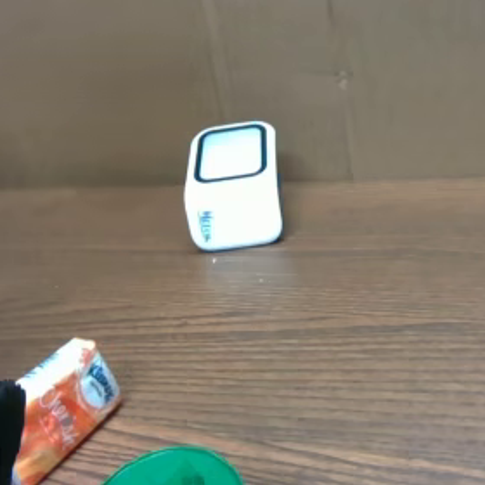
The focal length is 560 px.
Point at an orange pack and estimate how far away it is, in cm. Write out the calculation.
Position in the image: (73, 392)
Endpoints: (21, 379), (80, 441)
Size in the image = sqrt((80 - 21)^2 + (441 - 379)^2) = 86 px
Actual size ≈ 5.3 cm
Distance = focal length * actual size / size in the image = 560 * 5.3 / 86 = 34.5 cm
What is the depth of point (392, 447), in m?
0.309
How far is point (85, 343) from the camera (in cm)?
35.2
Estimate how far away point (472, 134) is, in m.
0.588
